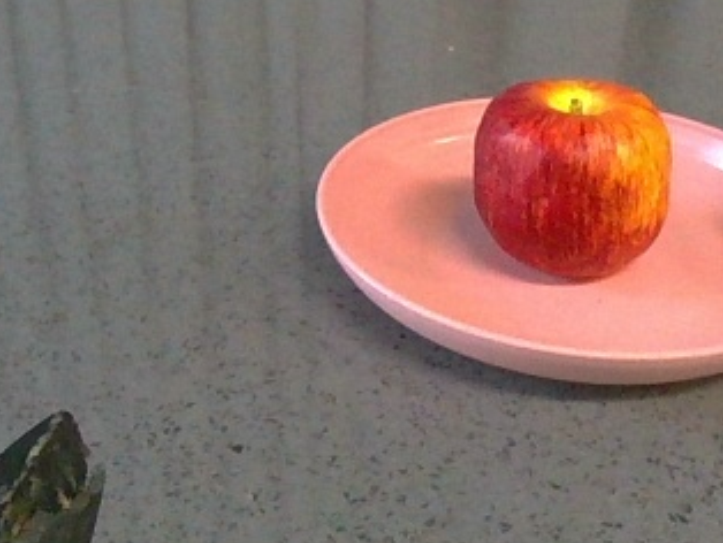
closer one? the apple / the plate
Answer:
apple
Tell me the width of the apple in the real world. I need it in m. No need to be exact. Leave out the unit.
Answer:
0.06
